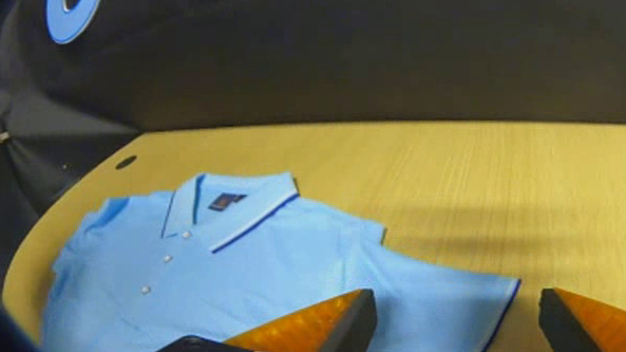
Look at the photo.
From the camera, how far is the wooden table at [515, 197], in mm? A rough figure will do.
273 mm
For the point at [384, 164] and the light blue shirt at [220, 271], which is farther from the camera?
the point at [384, 164]
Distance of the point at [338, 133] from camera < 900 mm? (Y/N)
Y
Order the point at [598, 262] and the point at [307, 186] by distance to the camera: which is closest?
the point at [598, 262]
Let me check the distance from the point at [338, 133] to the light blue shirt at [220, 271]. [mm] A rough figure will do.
290 mm
